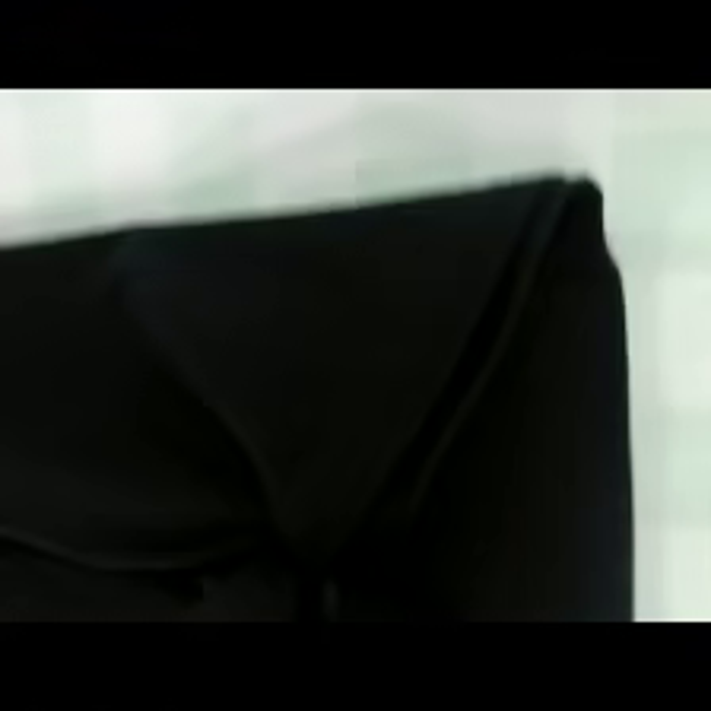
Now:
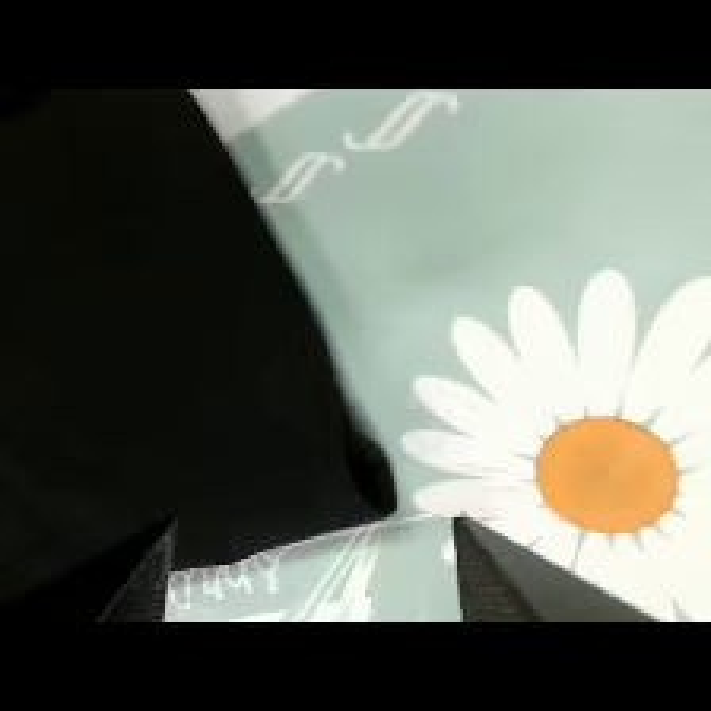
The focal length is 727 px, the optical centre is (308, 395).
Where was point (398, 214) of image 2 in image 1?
out of view
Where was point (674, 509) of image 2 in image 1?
out of view
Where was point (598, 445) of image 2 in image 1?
out of view
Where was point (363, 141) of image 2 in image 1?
out of view
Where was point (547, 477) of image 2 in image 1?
out of view
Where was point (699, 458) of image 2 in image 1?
out of view
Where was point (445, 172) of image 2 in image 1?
out of view
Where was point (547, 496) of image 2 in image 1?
out of view
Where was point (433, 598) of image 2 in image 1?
out of view
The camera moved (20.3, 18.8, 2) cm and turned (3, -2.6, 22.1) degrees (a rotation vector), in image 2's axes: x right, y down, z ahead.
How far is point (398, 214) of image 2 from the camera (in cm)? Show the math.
Same point in image 1: out of view, so can't triangulate
Depth by eye ≈ 21.4 cm
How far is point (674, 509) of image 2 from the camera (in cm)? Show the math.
Same point in image 1: out of view, so can't triangulate
Depth by eye ≈ 21.6 cm
